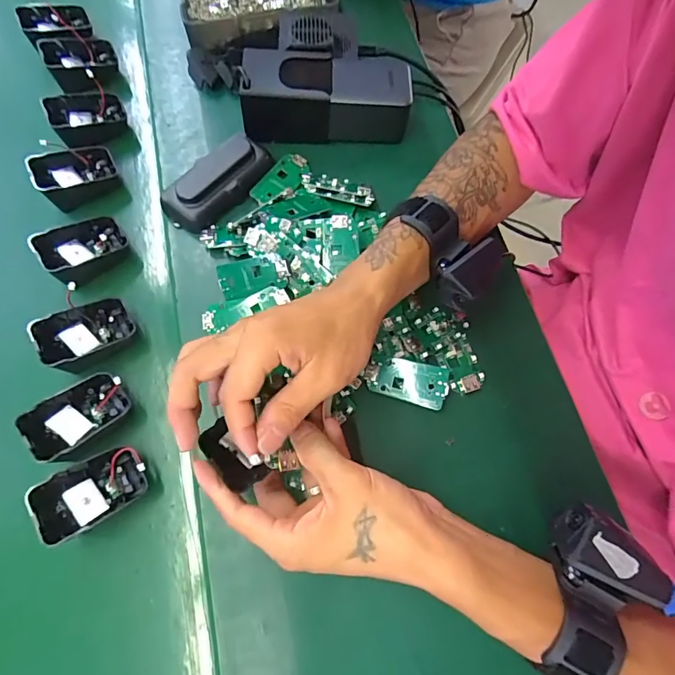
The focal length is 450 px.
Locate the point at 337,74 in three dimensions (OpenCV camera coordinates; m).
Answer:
(0.000, -0.241, 0.411)

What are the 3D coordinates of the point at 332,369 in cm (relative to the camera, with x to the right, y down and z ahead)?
(-0.3, 1.9, 26.8)

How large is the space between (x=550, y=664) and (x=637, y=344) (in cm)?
25.7

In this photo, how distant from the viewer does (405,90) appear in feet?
1.333

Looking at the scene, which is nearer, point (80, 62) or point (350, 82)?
point (350, 82)

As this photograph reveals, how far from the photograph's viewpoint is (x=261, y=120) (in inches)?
16.67

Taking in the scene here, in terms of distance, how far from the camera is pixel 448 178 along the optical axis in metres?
0.345

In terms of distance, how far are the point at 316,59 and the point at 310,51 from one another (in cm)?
1.0

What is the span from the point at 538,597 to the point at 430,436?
0.133 m

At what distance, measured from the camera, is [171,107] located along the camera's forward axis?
0.463m

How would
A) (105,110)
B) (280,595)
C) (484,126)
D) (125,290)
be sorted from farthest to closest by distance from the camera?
(105,110) > (125,290) > (484,126) > (280,595)

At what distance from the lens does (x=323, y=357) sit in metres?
0.266

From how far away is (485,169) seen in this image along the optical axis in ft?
1.145

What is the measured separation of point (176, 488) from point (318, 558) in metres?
0.141

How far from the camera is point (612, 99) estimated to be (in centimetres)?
28.3

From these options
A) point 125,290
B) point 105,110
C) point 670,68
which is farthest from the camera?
point 105,110

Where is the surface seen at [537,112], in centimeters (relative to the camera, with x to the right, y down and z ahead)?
(14.3, -16.1, 32.2)

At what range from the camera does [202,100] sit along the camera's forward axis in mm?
464

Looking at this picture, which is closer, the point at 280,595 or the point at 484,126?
the point at 280,595

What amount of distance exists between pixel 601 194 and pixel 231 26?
39.0cm

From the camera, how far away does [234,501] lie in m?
0.266

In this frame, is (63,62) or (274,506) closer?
(274,506)

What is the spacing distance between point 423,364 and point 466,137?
0.186 metres
